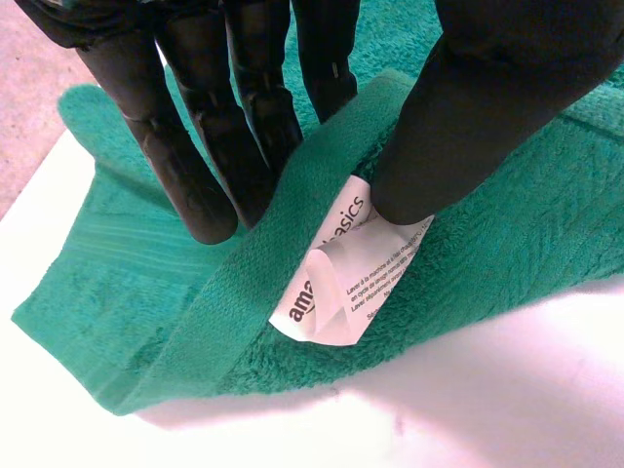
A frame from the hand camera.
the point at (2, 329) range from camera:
34.0 centimetres
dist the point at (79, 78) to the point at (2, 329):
37.4 centimetres
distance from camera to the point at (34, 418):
25.7 centimetres
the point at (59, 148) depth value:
51.4 centimetres
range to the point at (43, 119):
52.1 centimetres
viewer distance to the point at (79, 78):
54.3 centimetres
